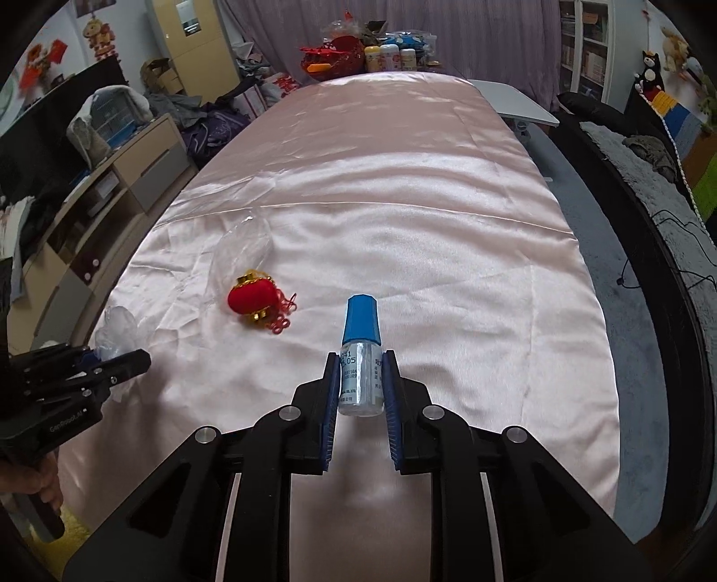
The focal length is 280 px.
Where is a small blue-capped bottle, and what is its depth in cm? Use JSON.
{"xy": [362, 391], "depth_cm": 10.5}
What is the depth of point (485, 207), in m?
0.222
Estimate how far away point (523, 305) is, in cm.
16.5
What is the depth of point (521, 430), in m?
0.065
